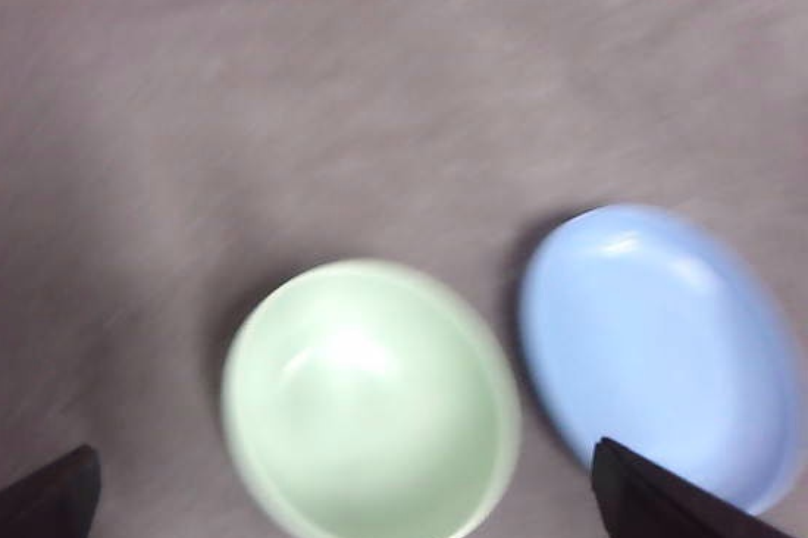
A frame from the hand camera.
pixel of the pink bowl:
Not in view
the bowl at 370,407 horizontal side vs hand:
right
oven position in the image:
No oven in view
